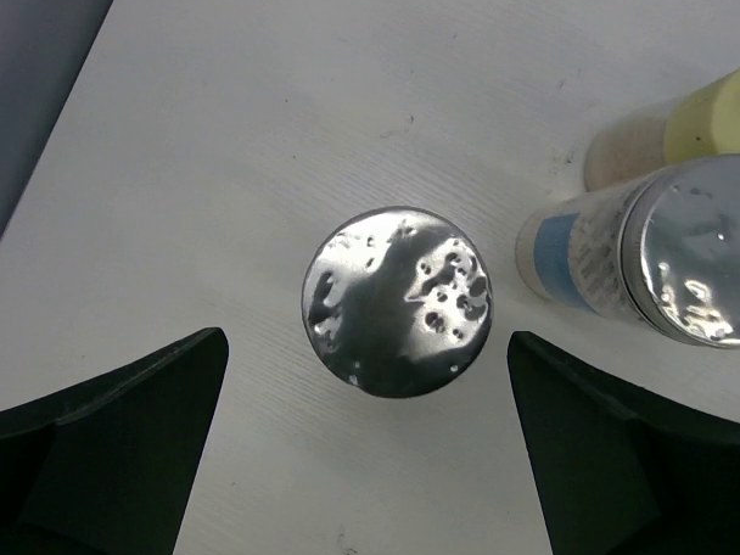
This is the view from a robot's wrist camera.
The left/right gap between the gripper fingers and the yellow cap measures 134 mm right.
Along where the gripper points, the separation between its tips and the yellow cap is 78 mm.
